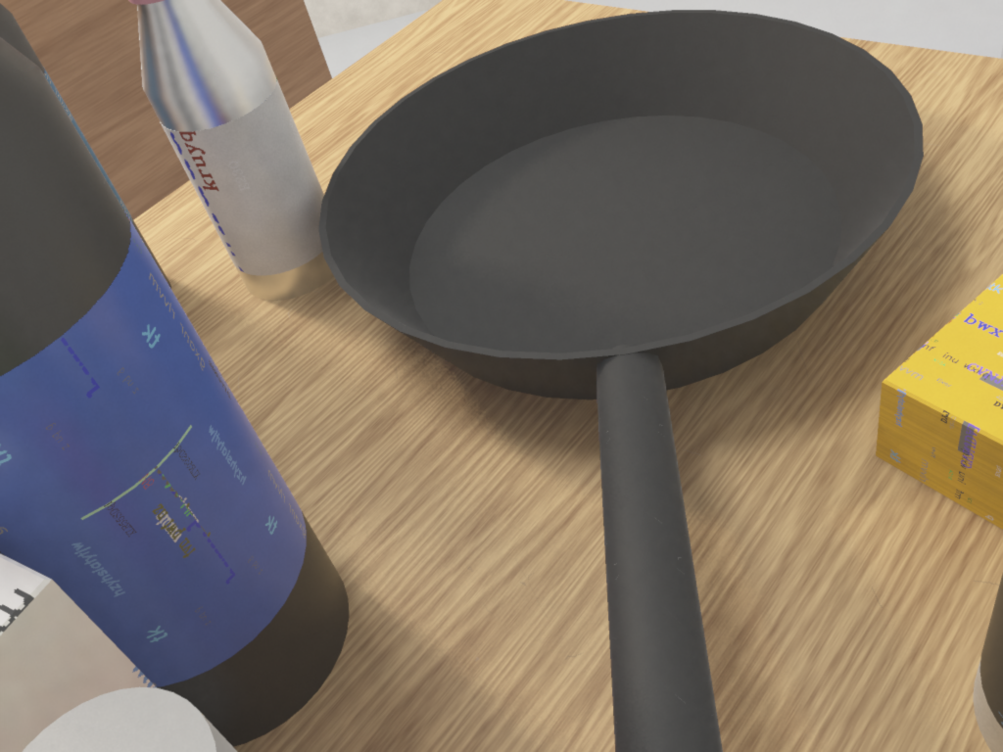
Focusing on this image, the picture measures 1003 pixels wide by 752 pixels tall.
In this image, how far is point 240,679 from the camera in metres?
0.27

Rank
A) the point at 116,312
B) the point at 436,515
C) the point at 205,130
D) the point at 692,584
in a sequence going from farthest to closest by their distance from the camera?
the point at 205,130
the point at 436,515
the point at 692,584
the point at 116,312

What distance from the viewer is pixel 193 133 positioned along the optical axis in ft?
1.25

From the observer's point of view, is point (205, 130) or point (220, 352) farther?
point (220, 352)

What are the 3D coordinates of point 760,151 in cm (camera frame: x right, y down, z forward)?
(11.8, -10.2, 43.7)

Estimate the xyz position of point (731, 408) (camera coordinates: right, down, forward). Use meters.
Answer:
(0.081, 0.012, 0.339)

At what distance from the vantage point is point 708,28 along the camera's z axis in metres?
0.46

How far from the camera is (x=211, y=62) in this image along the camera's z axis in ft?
1.21

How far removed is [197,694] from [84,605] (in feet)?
0.16

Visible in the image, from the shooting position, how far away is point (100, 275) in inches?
7.81

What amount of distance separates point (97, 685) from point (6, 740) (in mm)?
21

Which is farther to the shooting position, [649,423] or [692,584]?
[649,423]

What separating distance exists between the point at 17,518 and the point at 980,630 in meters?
0.25

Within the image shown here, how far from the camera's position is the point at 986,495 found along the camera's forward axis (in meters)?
0.28

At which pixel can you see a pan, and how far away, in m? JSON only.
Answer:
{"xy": [626, 244], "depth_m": 0.410}

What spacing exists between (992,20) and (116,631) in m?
2.43

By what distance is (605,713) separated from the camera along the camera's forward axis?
0.27 meters

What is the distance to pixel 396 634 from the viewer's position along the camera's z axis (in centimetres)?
30.3
